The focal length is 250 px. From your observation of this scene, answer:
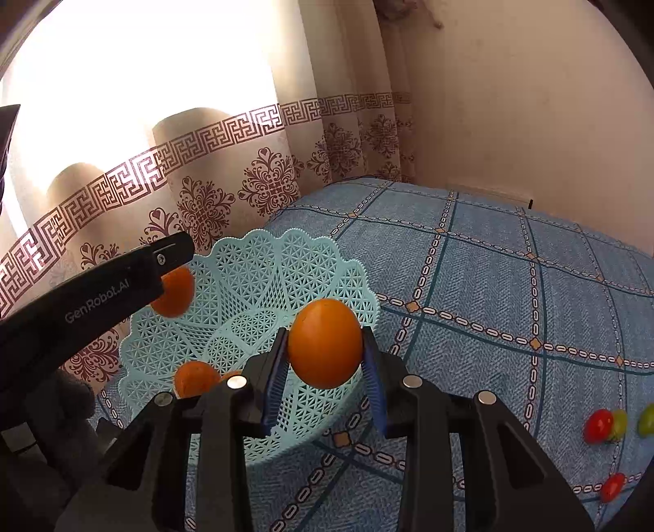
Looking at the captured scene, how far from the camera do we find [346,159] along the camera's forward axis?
0.60 m

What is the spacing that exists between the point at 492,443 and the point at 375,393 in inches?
1.75

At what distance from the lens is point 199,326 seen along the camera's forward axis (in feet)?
0.75

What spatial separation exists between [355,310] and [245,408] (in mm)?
122

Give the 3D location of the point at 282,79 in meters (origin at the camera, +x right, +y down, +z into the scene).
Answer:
(-0.083, -0.378, 0.389)

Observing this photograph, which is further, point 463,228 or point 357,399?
point 463,228

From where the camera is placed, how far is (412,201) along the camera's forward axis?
370mm

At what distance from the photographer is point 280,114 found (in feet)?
1.22

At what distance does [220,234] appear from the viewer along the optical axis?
0.45 m

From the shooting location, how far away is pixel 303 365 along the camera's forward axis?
0.340 ft

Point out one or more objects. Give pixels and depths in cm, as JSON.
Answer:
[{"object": "smooth orange", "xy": [325, 343], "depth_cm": 10.2}, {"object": "rough orange", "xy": [173, 293], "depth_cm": 14.1}, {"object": "blue checked cover", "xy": [510, 286], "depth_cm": 21.0}]

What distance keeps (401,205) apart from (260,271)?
231 millimetres

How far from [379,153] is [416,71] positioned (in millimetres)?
516

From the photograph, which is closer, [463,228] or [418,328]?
[418,328]

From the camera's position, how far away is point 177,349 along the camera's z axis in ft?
0.67

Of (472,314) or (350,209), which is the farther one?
(350,209)

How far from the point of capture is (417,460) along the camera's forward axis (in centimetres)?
4.5

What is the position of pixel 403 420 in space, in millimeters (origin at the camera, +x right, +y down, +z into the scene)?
(24, 45, 64)
